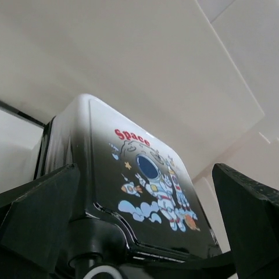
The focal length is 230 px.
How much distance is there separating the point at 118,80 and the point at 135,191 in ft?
1.292

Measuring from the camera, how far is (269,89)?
86.6 centimetres

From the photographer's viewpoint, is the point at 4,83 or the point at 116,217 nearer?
the point at 116,217

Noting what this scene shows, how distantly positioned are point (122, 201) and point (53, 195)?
24.9 cm

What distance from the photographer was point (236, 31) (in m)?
0.720

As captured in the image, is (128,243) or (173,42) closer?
(128,243)

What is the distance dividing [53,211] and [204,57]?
68.7cm

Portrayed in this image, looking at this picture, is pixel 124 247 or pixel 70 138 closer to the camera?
pixel 124 247

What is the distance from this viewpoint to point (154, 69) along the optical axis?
27.00 inches

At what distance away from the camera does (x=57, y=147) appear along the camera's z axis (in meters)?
0.438

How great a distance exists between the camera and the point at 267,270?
78mm

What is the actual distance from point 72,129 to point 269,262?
398mm

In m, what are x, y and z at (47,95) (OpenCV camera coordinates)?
(-0.263, -0.125, 0.668)

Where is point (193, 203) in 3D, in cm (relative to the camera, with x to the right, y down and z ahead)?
(13.3, 15.7, 55.0)

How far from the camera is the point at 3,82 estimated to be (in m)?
0.620

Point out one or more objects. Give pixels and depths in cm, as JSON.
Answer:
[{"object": "luggage", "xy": [105, 145], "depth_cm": 43.3}]

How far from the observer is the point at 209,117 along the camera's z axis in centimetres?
86.4

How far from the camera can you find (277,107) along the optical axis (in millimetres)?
924
